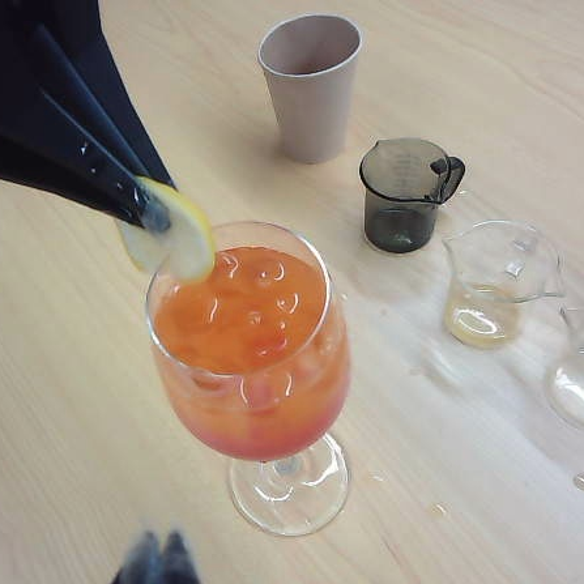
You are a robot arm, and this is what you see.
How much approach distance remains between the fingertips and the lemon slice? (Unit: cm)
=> around 12.0 cm
